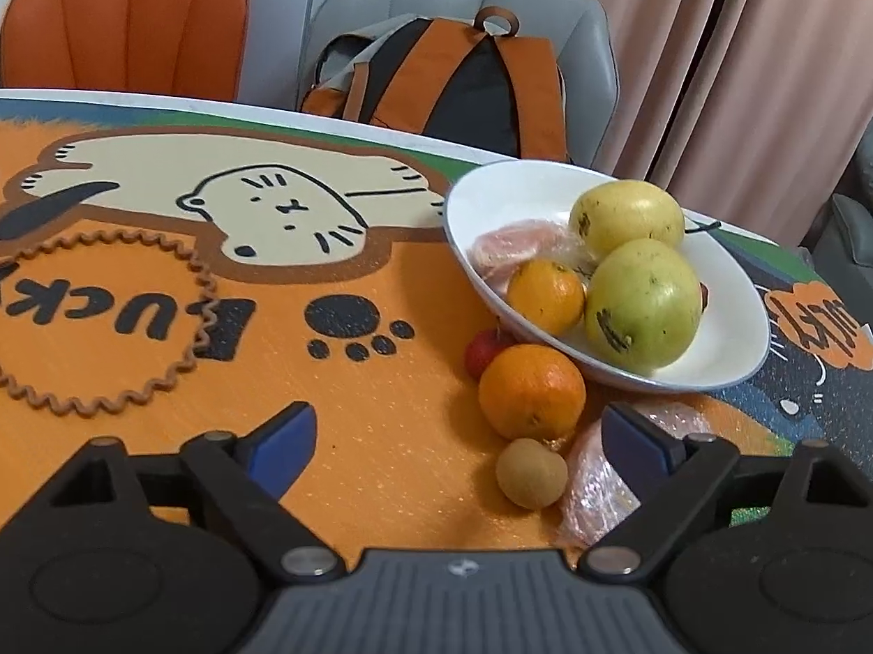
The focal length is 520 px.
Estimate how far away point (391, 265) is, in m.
0.29
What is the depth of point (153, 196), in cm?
28.4
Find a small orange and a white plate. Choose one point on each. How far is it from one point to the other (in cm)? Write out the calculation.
Small orange: pixel (530, 392), depth ≈ 19.6 cm
White plate: pixel (500, 193), depth ≈ 32.2 cm
Gap in the image plane ≈ 9.9 cm
Depth gap = 32.2 - 19.6 = 12.6 cm
Straight-line distance = √(gap in the image plane² + depth gap²) = √(9.9² + 12.6²) = 16.0 cm
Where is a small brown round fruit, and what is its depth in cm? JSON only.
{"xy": [530, 473], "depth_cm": 18.2}
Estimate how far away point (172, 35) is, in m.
0.74
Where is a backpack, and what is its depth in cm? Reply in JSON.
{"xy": [449, 80], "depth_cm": 63.8}
